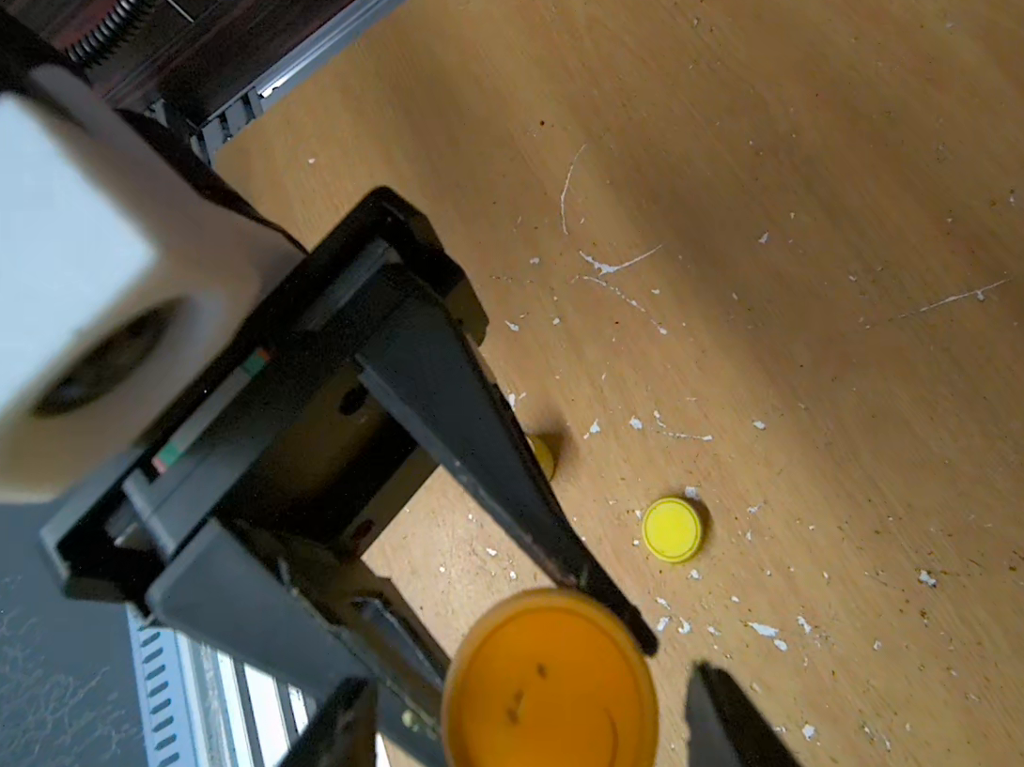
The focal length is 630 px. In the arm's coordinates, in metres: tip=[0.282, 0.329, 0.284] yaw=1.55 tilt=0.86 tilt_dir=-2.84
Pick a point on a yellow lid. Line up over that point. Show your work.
Yellow lid: pixel (550, 715)
Where the gripper would land: (519, 708)
Offset right in the picture ≈ 0.004 m
Offset up in the picture ≈ -0.001 m
Picture right, in the arm's axes = (cos(yaw), sin(yaw)) = (cos(1.55), sin(1.55)) = (0.021, 1.000)
Picture up, in the arm's axes = (-sin(yaw), cos(yaw)) = (-1.000, 0.021)
Move = offset right × picture right + offset up × picture up = 0.004 × (0.021, 1.000) + (-0.001) × (-1.000, 0.021) = (0.001, 0.004) m
New position = tip + move = (0.282, 0.329) + (0.001, 0.004) = (0.283, 0.333) m
Distance to move = √(0.001² + 0.004²) = 0.004 m
Lined up already (within 0.02 m)? 0.004 < 0.02, so yes
